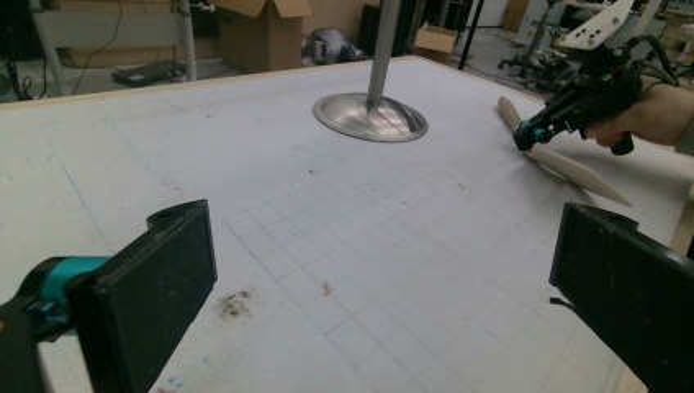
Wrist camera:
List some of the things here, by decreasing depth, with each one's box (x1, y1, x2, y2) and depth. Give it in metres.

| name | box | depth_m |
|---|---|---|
| office chair | [498, 0, 558, 77] | 3.334 |
| cardboard box | [414, 26, 457, 66] | 2.575 |
| cardboard box | [213, 0, 311, 74] | 2.104 |
| office chair | [29, 0, 196, 97] | 1.457 |
| round metal stand | [313, 0, 427, 142] | 0.440 |

